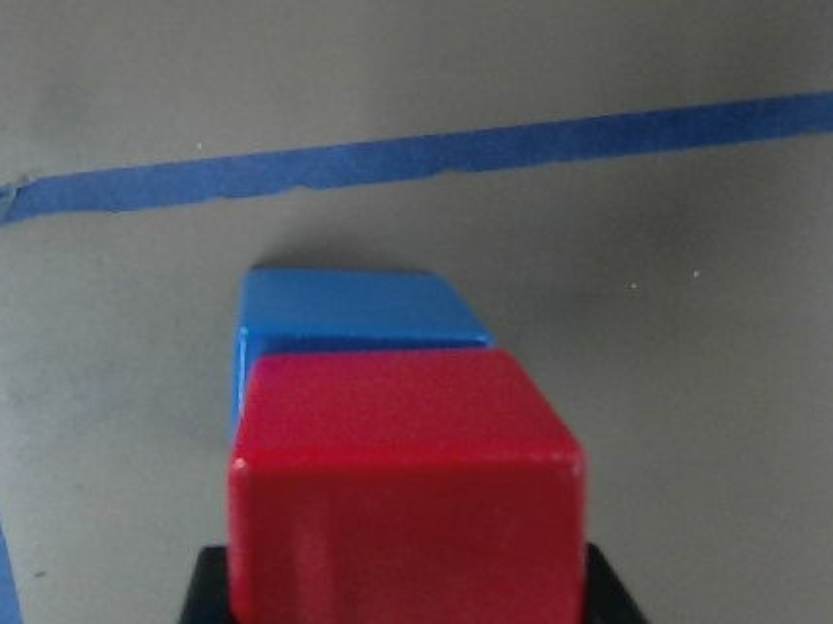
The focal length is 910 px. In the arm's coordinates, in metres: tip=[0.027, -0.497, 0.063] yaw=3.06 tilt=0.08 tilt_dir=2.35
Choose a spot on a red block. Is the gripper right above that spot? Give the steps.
Red block: at (407, 482)
Spot straight below the gripper: (397, 593)
Gap right in the picture ≈ -0.003 m
Gap up in the picture ≈ 0.033 m
Picture right, in the arm's axes = (cos(yaw), sin(yaw)) = (cos(3.06), sin(3.06)) = (-0.997, 0.082)
Picture up, in the arm's axes = (-sin(yaw), cos(yaw)) = (-0.082, -0.997)
Move = gap right × picture right + gap up × picture up = -0.003 × (-0.997, 0.082) + 0.033 × (-0.082, -0.997) = (0.000, -0.033) m
New position = tip + move = (0.027, -0.497) + (0.000, -0.033) = (0.027, -0.530) m
Distance to move = √(0.000² + (-0.033)²) = 0.033 m
Lined up (within 0.02 m)? 0.033 ≥ 0.02, so no
